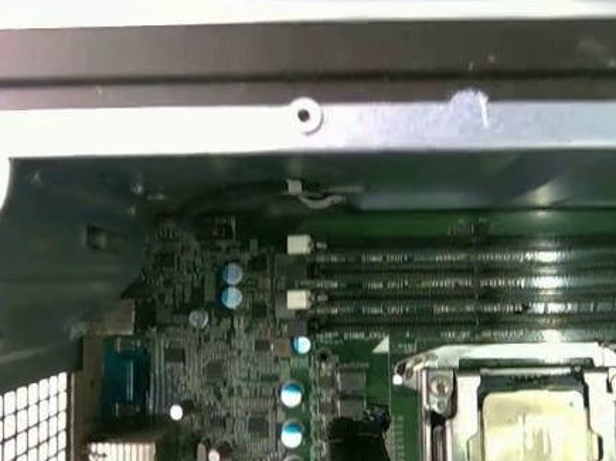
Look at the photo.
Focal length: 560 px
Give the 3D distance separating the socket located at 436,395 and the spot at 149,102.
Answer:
~17.4 centimetres
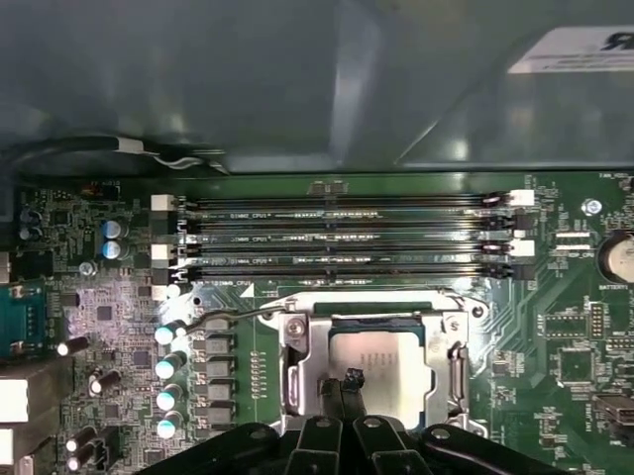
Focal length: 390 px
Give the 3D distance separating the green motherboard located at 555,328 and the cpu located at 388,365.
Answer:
~8.0 centimetres
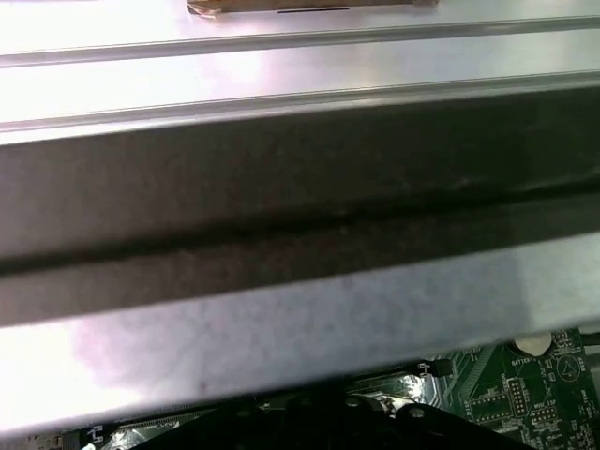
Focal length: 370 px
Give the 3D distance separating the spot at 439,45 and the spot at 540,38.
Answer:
~6.8 centimetres
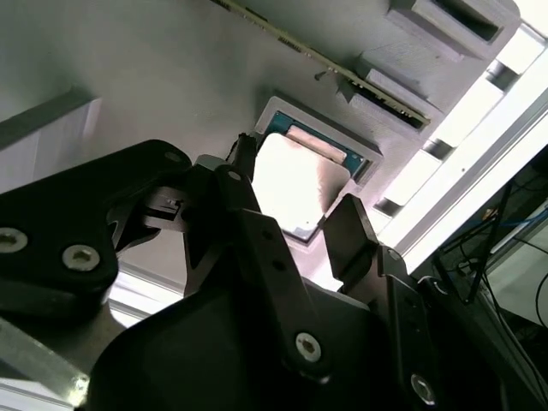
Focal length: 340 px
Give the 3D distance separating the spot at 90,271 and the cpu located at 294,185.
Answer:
~10.5 centimetres
